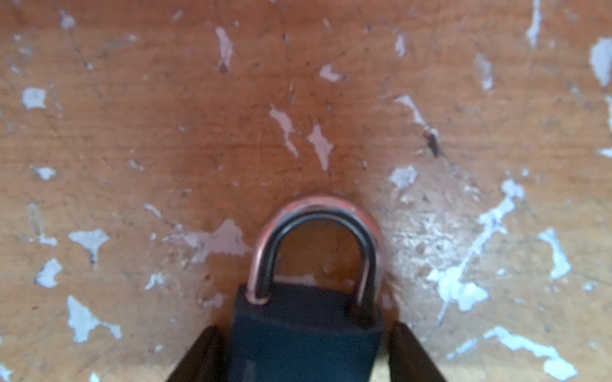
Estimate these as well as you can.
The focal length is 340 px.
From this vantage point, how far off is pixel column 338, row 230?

3.6 inches or so.

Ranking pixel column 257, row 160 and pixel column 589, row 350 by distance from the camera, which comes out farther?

Pixel column 589, row 350.

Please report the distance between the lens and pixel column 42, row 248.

Its depth is about 3.6 inches.

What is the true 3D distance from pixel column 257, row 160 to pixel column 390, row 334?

Roughly 2.2 inches in a straight line.

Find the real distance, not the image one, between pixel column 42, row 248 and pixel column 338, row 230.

My estimate is 3.1 inches.

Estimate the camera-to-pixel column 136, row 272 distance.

Close to 3.7 inches.

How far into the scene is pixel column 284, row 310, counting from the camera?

It's 3.4 inches away.

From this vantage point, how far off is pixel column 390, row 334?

3.8 inches.

